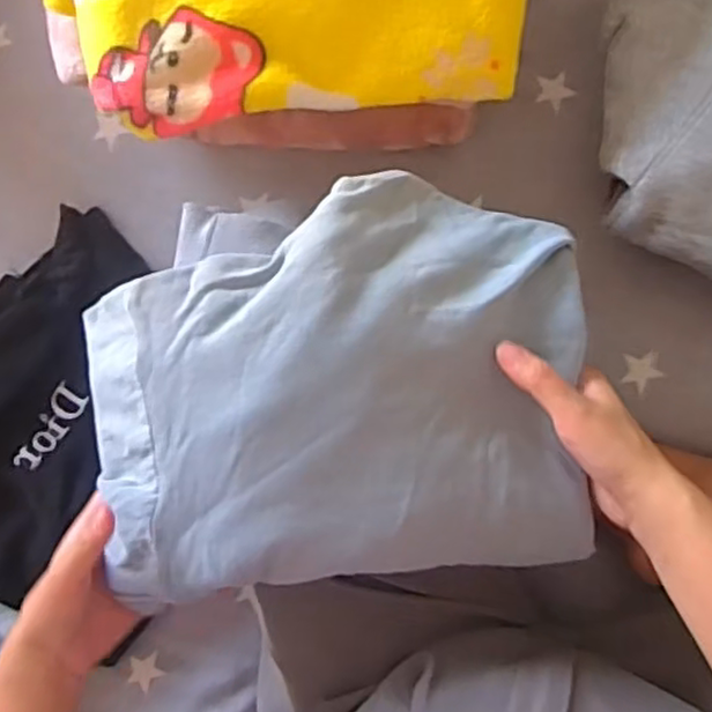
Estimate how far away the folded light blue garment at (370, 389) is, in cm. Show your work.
Endpoints: (87, 357), (583, 357)
Physical size ≈ 28.7 cm
Apparent size = 583 - 87 = 496 px
Focal length ≈ 760 px
Distance = focal length * physical size / apparent size = 760 * 28.7 / 496 = 44.0 cm
